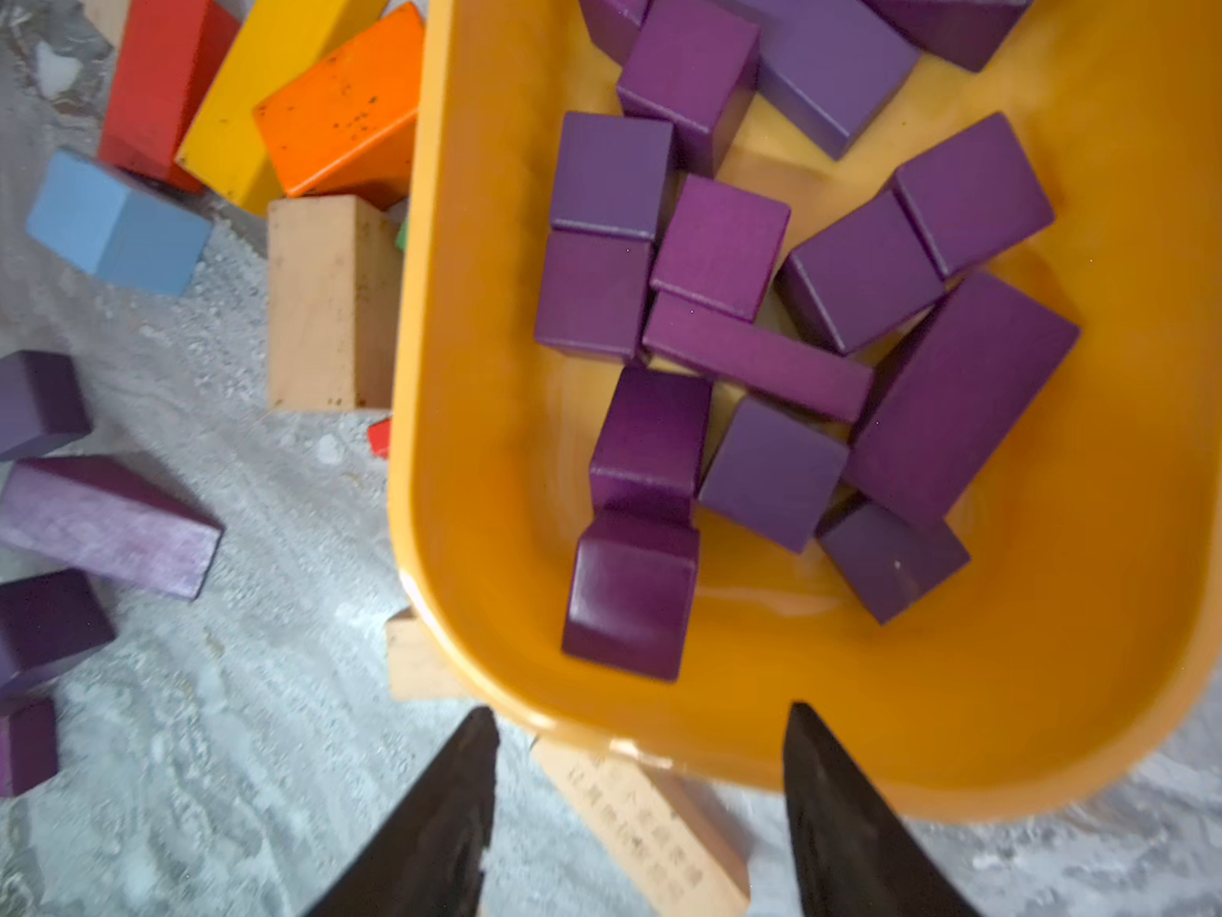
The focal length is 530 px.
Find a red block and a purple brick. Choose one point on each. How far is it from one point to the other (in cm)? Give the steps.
Red block: pixel (181, 30), depth ~ 18.0 cm
Purple brick: pixel (81, 513), depth ~ 18.4 cm
Difference across the image ~ 15.8 cm
Depth difference = 18.4 - 18.0 = 0.4 cm
Distance = sqrt(difference across the image**2 + depth difference**2) = sqrt(15.8**2 + 0.4**2) = 15.8 cm
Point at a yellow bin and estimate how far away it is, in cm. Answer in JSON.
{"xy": [1002, 701], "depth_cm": 11.7}
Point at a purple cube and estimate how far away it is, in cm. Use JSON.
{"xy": [965, 375], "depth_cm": 13.1}
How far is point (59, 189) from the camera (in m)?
0.170
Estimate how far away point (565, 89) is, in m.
0.164
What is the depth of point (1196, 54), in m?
0.107
